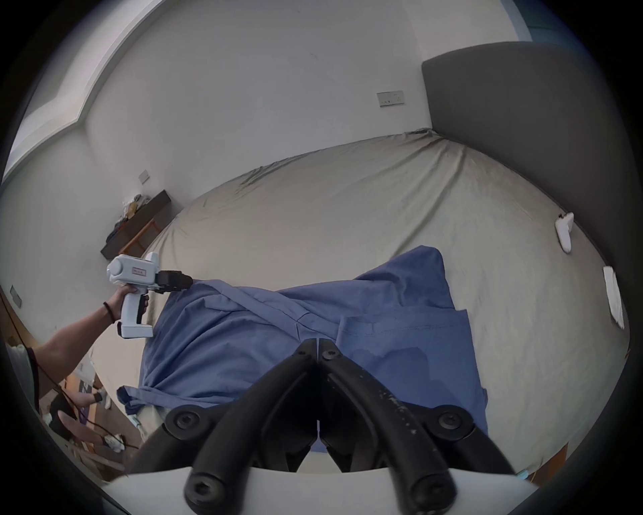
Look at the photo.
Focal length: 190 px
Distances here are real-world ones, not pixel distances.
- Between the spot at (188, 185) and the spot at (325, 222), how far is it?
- About 1.550 m
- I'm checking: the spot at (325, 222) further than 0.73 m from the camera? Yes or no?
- No
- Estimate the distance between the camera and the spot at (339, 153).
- About 0.941 m
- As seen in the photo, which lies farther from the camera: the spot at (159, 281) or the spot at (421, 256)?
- The spot at (159, 281)
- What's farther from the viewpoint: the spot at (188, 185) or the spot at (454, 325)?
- The spot at (188, 185)
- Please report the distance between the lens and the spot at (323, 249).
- About 0.393 m
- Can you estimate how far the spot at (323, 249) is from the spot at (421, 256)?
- About 0.200 m
